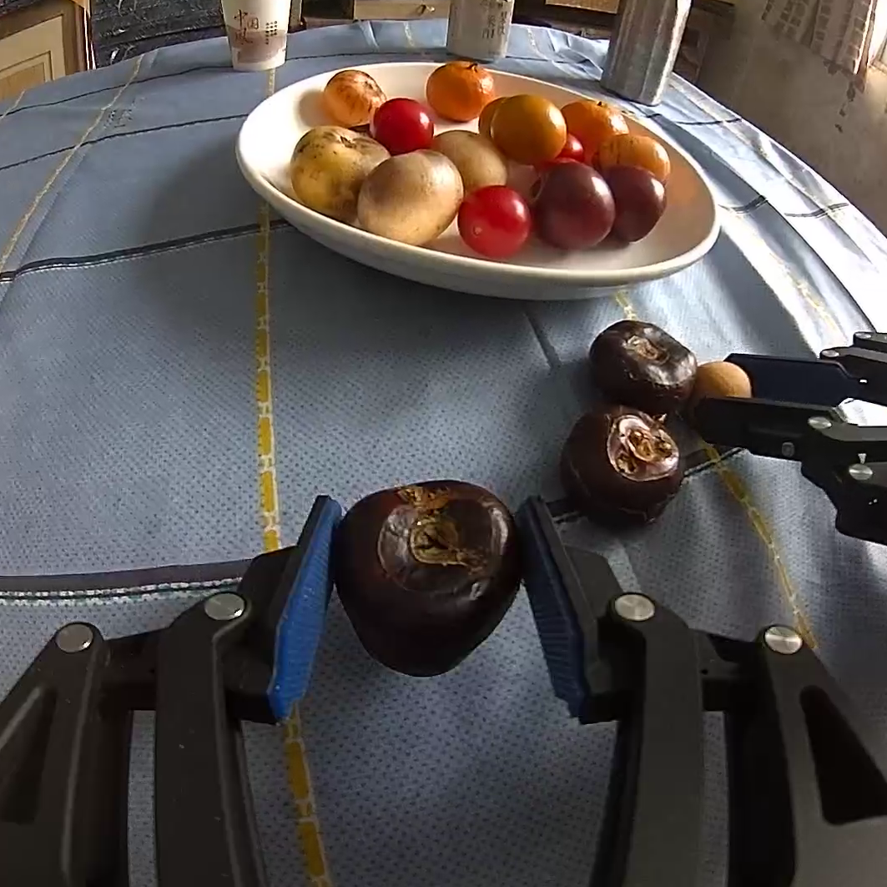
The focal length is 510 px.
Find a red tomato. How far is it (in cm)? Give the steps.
Location: (492, 216)
Opposite edges: (457, 221), (531, 221)
Size in pixels = 531 - 457 = 74 px
Real size ~ 3.0 cm
Depth = focal length * real size / size in pixels = 510 * 3.0 / 74 = 20.7 cm
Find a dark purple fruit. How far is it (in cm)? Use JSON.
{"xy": [427, 566], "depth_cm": 10.3}
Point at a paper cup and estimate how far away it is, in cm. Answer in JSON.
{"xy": [256, 12], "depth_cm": 35.5}
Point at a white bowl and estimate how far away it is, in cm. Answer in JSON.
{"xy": [539, 272], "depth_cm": 16.5}
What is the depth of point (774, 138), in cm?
122.8
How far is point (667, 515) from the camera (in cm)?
15.3
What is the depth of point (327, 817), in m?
0.089
